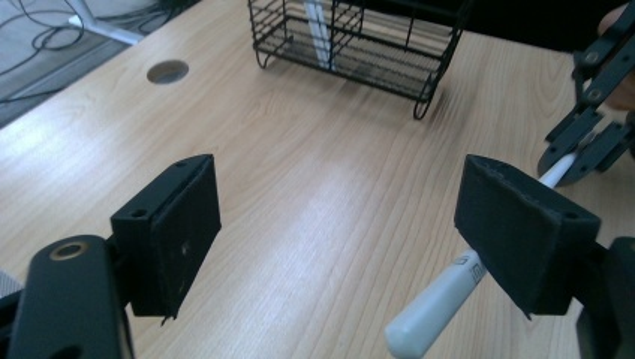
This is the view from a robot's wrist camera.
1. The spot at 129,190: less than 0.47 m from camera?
yes
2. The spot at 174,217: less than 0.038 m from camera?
no
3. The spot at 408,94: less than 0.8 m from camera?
yes
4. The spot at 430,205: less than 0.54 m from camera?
yes
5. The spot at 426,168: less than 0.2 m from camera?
no
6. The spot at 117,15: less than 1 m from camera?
no
